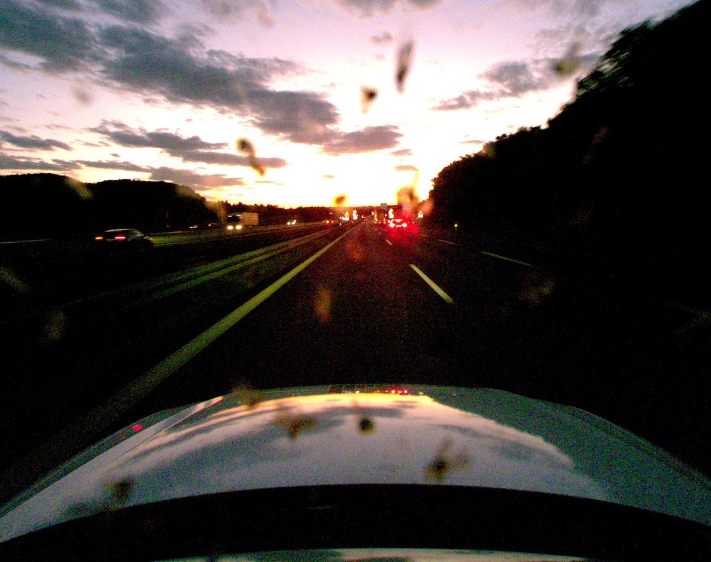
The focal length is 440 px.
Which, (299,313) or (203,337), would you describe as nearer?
(203,337)

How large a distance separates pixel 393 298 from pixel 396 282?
83.9 inches

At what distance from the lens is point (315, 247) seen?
23.8m

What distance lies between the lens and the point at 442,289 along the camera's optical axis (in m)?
9.51

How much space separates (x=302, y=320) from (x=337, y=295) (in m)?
2.22

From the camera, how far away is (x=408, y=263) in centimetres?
1495

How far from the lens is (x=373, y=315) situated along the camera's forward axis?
716 cm

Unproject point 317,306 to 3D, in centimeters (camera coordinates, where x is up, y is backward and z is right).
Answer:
(-43, -782, -65)

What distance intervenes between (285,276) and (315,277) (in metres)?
0.89

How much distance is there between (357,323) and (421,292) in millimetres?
2894

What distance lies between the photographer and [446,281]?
10569mm

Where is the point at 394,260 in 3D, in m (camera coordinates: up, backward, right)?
(0.76, -16.44, 1.46)

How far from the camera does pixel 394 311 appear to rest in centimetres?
742

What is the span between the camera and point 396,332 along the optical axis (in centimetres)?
605

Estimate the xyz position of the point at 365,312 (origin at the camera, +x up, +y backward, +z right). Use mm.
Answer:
(-501, -7329, 171)

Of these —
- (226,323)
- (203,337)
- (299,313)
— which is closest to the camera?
(203,337)

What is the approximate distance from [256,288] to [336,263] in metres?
5.43

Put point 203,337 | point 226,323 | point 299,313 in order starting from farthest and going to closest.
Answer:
point 299,313 > point 226,323 > point 203,337

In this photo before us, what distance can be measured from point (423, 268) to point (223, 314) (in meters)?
7.47

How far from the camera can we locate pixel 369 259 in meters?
16.6

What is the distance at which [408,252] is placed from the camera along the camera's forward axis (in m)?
19.7

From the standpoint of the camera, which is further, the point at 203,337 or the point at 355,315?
the point at 355,315

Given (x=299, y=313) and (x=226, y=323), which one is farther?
(x=299, y=313)
